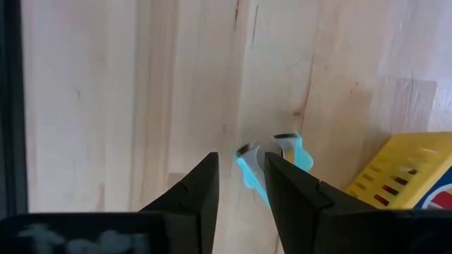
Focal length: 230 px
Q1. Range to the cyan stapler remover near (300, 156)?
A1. 154 mm from the camera.

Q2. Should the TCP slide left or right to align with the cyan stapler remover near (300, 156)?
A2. Right for the cyan stapler remover near (300, 156).

